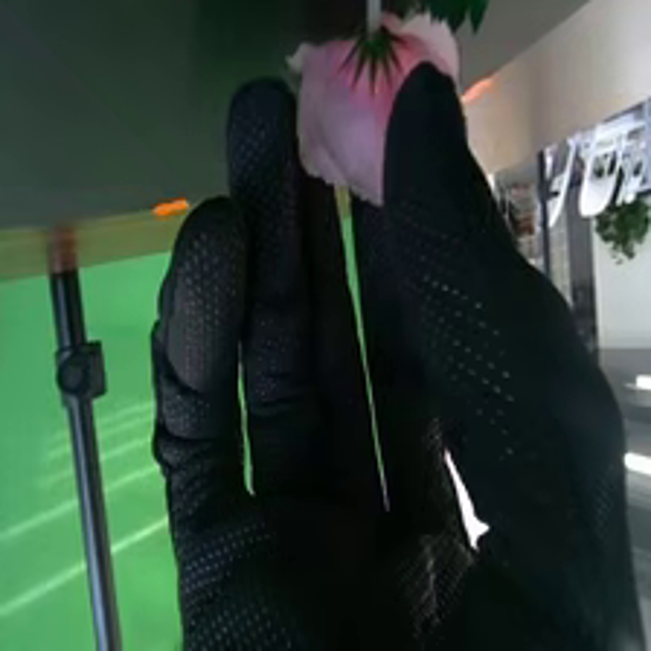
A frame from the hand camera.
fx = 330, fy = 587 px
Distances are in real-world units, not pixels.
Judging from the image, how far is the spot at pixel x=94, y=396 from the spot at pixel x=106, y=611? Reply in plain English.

The spot at pixel x=94, y=396 and the spot at pixel x=106, y=611 sit about 4.6 inches from each other.

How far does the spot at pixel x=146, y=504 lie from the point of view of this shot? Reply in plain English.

In this image, the depth of the spot at pixel x=146, y=504 is roughly 40.3 inches.

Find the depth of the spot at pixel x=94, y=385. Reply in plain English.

The depth of the spot at pixel x=94, y=385 is 12.4 inches.

